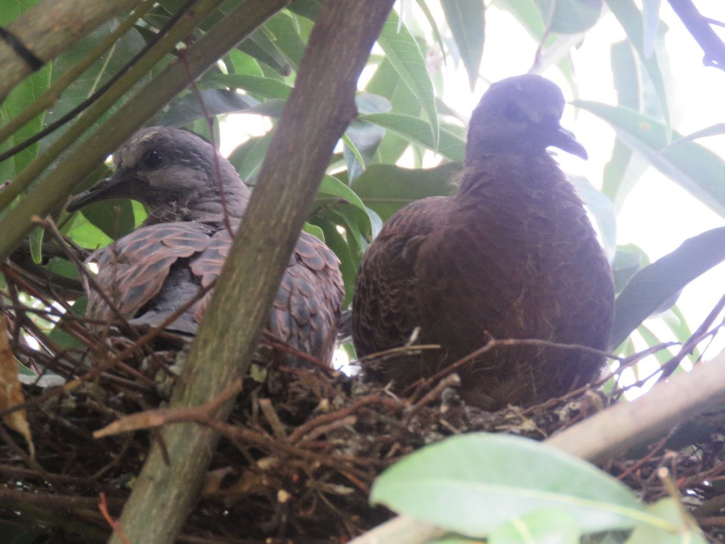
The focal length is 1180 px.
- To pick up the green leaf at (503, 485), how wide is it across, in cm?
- 3.7 centimeters, roughly.
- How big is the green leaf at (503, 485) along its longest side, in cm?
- Best guess, 12.5 centimeters.
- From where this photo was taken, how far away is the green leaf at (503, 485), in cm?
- It's 49.7 centimeters away.
